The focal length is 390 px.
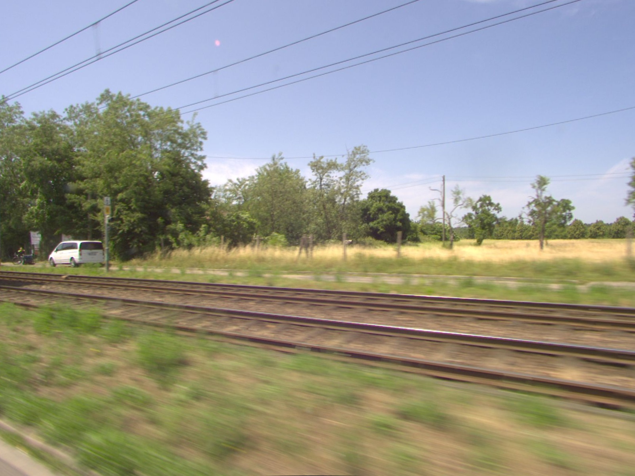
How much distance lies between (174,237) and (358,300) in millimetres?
22780

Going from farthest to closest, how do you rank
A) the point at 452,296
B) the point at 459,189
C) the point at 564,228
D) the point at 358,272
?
the point at 564,228 → the point at 459,189 → the point at 358,272 → the point at 452,296

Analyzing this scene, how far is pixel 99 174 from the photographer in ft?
119

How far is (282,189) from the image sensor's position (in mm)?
42156

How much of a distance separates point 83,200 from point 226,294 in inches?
1118

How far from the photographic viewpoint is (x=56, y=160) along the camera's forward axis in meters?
33.3

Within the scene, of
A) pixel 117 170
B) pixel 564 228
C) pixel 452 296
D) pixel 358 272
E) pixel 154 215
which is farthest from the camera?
pixel 564 228

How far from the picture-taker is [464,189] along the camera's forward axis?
37.8 metres

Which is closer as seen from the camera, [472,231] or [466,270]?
[466,270]

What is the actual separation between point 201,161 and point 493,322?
28161mm

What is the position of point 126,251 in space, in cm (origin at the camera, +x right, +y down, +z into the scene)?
(-1509, 105, 3052)

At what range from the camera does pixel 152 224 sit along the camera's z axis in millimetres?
29197

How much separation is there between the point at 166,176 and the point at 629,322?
3247 centimetres

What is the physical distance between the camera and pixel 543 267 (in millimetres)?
15449

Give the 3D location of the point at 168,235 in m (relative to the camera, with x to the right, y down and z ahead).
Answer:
(-10.99, -0.19, 28.67)

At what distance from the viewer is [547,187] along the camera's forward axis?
36720 millimetres

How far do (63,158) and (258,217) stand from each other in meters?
18.7

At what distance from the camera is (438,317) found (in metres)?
7.54

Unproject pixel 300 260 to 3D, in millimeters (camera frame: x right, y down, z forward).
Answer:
(-972, 1198, 22153)

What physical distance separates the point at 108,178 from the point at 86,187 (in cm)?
274

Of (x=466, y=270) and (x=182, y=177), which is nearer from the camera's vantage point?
(x=466, y=270)

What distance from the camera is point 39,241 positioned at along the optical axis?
39511mm

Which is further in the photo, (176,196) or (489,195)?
(489,195)
